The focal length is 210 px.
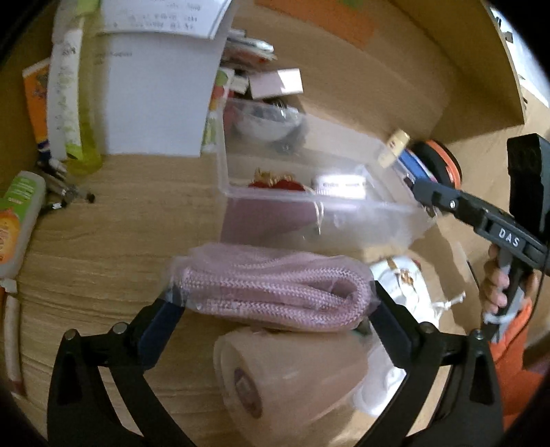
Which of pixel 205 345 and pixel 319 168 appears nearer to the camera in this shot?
pixel 205 345

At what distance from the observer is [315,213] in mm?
143

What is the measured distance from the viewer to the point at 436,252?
0.29 metres

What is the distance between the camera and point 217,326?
0.13 metres

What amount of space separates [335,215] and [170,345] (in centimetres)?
14.6

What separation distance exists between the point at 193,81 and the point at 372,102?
0.35 meters

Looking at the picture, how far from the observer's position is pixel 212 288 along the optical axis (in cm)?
8.5

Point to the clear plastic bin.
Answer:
[223, 161]

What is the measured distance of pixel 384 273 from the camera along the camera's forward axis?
167 mm

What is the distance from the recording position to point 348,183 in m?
0.20

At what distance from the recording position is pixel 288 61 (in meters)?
0.26

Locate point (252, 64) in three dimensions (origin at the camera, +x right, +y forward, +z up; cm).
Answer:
(-2.4, 18.3, 17.4)

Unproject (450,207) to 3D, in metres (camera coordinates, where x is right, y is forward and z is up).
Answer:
(0.142, 0.127, 0.012)

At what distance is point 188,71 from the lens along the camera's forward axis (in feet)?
0.51

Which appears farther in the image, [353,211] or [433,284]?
[433,284]

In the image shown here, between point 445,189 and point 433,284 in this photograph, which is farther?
point 433,284

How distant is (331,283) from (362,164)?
0.28 m

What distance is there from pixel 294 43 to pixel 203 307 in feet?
1.18
